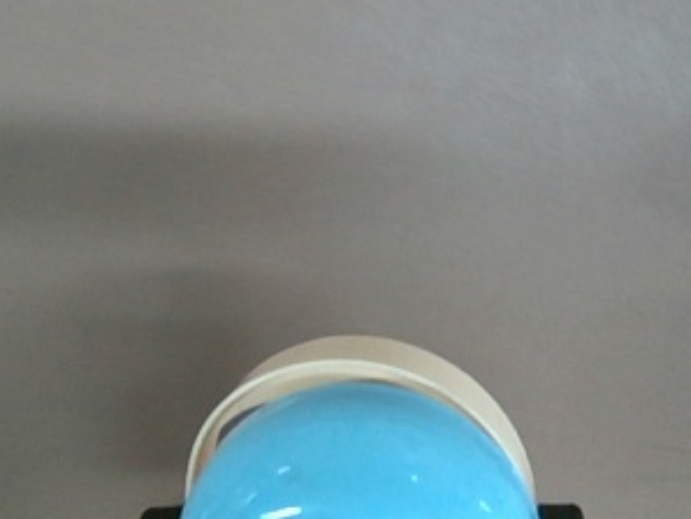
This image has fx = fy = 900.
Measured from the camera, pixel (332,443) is 13.1 cm away.
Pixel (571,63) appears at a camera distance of 27.9 cm.
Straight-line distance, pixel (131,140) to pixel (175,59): 2.9 cm.
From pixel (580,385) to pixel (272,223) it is 11.6 cm.
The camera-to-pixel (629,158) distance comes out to 28.4 cm.
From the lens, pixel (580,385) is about 29.7 cm away.
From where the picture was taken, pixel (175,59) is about 28.1 cm away.
